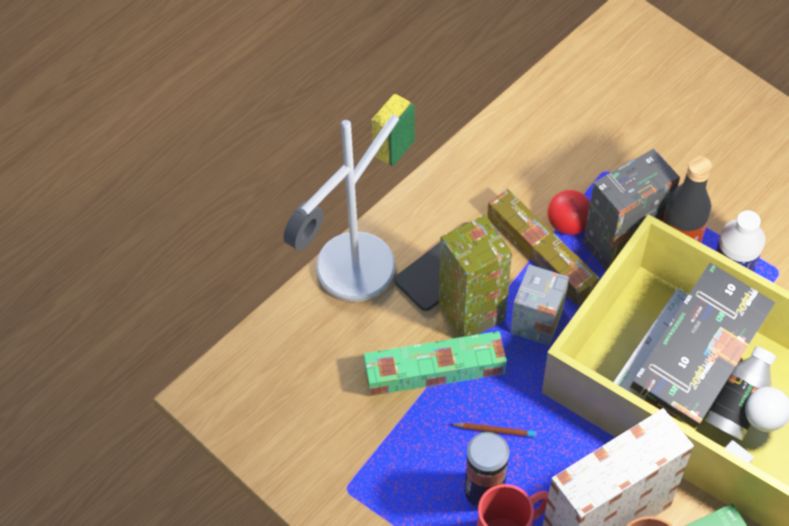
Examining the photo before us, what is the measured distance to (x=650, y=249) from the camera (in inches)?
84.78

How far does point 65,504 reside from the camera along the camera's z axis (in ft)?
8.935

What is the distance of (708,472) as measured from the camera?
1.981 m

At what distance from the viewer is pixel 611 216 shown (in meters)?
2.097

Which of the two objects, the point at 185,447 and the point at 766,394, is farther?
the point at 185,447

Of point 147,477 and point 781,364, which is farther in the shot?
point 147,477

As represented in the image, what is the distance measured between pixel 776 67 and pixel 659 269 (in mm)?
1185

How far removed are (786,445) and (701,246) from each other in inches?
11.46

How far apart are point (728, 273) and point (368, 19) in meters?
1.418

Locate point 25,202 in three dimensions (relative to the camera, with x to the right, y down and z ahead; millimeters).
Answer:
(-737, -121, 3057)

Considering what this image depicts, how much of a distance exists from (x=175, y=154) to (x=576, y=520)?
154.1cm

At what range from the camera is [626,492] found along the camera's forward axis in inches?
72.35

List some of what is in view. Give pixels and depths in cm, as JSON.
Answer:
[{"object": "pen", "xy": [496, 429], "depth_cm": 206.8}]

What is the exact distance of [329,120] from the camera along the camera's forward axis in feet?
10.339

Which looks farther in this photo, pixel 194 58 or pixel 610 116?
pixel 194 58

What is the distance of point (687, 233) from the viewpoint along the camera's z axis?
210.5cm

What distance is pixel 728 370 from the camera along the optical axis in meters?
1.974

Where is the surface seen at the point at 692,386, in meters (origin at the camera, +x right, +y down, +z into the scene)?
(0.383, 0.159, 1.968)
